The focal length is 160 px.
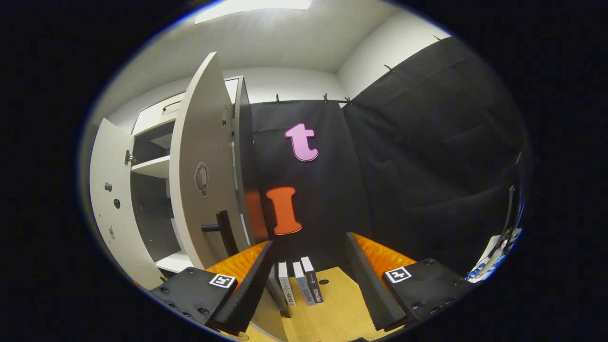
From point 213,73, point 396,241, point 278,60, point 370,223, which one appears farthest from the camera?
point 278,60

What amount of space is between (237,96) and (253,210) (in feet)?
1.437

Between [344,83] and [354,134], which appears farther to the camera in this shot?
[344,83]

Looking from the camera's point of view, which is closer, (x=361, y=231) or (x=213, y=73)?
(x=213, y=73)

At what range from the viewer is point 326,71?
6.581 ft

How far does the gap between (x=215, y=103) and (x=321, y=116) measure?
942 mm

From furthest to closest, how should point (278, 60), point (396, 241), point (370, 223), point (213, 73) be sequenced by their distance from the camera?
point (278, 60), point (370, 223), point (396, 241), point (213, 73)

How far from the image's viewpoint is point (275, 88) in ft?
5.483

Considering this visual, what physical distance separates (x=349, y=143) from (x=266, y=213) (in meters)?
0.763

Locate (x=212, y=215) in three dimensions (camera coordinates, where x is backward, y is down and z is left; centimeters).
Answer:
(-18.9, 7.0, 13.8)

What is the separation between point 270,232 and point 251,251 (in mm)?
796

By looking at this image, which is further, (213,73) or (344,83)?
(344,83)

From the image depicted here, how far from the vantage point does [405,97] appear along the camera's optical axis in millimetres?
604

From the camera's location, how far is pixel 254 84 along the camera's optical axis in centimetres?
163.1

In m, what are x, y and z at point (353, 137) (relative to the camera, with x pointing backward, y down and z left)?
(-1.056, -0.314, -0.362)

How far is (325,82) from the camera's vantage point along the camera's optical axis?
6.199 feet

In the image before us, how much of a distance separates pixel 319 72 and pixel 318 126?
1.723 m

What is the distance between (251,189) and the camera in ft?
1.613

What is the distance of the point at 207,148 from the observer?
0.698ft

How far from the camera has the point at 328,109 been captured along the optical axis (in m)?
1.107

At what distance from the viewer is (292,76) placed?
1788mm

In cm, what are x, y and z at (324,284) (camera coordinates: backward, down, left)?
(-68.0, 74.9, -11.9)

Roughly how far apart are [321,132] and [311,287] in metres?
1.045
